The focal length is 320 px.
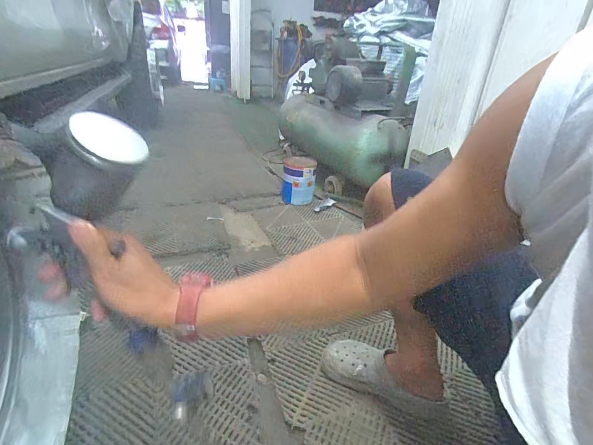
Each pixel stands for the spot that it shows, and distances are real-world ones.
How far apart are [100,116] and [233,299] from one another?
0.851 ft

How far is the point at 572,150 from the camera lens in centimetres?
19.6

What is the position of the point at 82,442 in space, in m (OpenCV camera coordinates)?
(-0.403, 0.414, 0.621)

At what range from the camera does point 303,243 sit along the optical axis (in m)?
1.35

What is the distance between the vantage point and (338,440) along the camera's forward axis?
2.163ft

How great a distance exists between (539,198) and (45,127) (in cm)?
130.1

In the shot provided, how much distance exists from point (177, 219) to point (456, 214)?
1.37m

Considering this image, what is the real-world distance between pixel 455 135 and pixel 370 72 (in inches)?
25.55

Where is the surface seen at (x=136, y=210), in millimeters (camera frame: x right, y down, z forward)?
(-705, -52, 1421)

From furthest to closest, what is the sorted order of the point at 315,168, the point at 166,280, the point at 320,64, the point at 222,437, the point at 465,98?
the point at 320,64
the point at 315,168
the point at 465,98
the point at 222,437
the point at 166,280

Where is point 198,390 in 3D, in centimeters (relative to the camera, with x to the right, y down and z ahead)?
(-21.4, 36.8, 71.8)

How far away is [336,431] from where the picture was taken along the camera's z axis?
674 mm

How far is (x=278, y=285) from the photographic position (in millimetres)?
373

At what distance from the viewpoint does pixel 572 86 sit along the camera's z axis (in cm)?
19.3

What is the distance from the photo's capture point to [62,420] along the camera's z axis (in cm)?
50.3

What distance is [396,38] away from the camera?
8.158 ft

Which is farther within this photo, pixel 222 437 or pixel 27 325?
pixel 222 437

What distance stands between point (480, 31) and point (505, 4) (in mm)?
97

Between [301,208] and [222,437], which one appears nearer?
[222,437]

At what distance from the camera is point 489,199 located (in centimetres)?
29.3

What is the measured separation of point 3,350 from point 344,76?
155.3cm

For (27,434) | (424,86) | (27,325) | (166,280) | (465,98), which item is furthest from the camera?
(424,86)

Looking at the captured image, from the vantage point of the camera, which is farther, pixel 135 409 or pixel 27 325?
pixel 135 409
